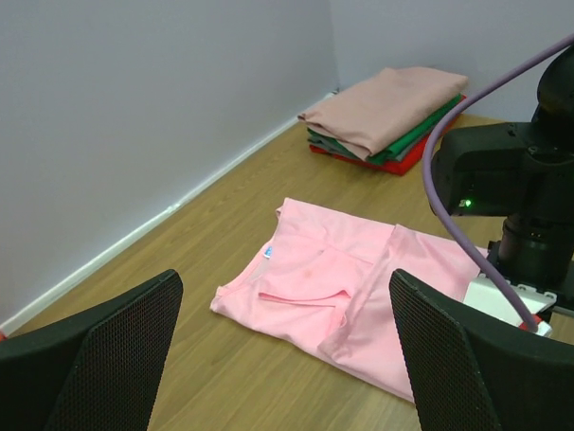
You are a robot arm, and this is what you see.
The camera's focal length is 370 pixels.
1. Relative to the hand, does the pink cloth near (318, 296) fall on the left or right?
right
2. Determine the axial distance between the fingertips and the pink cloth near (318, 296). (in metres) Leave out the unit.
0.174
